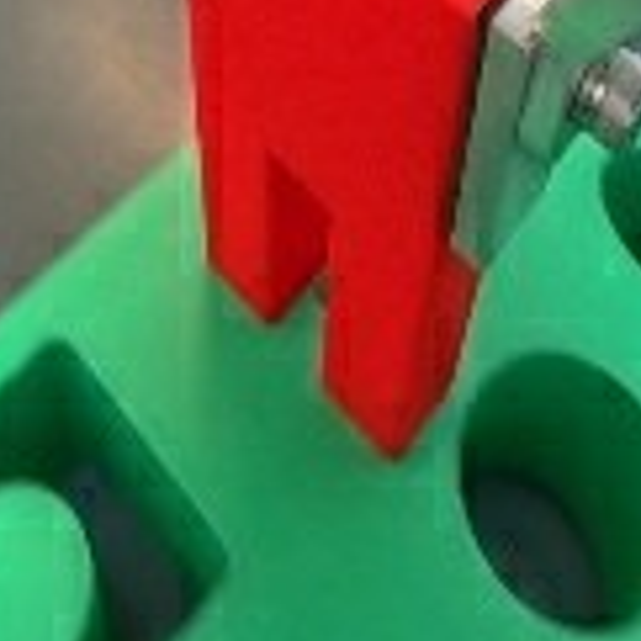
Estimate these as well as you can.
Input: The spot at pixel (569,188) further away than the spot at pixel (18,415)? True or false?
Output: True.
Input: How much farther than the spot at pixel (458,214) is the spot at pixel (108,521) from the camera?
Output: Approximately 0.097 m.
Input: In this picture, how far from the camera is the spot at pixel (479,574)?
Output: Approximately 0.184 m.
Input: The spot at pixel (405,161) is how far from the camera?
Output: Approximately 0.130 m.
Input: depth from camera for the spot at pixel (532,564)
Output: Approximately 0.237 m.
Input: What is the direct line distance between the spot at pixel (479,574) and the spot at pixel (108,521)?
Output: Approximately 0.103 m.
